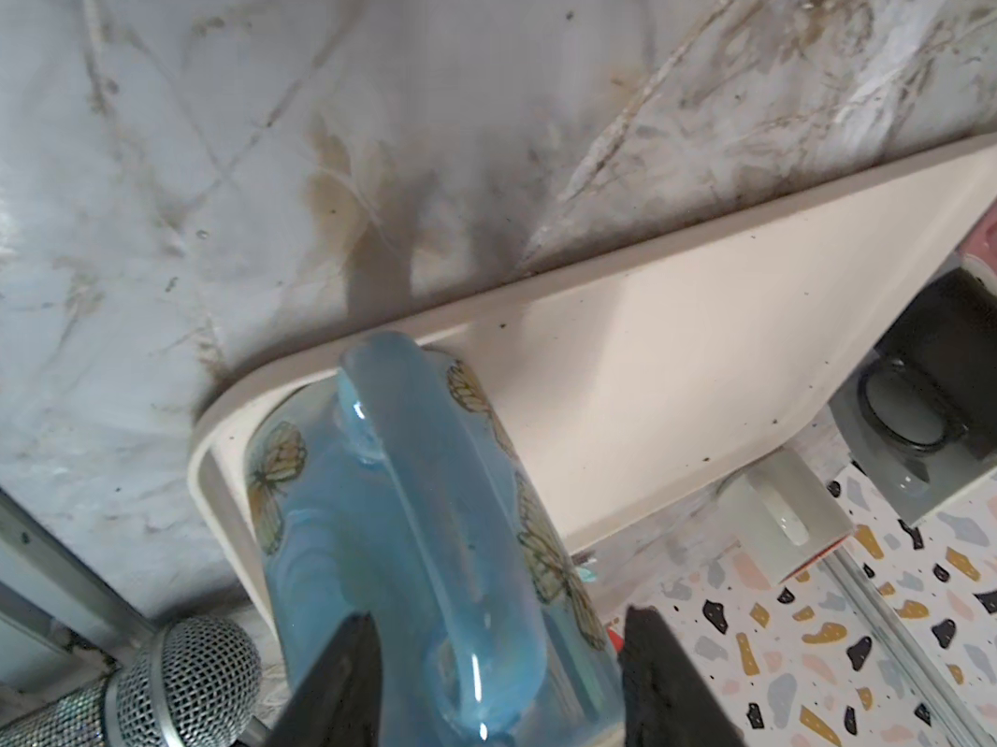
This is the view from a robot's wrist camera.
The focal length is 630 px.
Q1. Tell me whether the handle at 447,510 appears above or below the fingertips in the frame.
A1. above

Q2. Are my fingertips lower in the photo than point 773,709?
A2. no

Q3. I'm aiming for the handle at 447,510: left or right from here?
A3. left

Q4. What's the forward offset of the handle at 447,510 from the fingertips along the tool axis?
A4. 34 mm

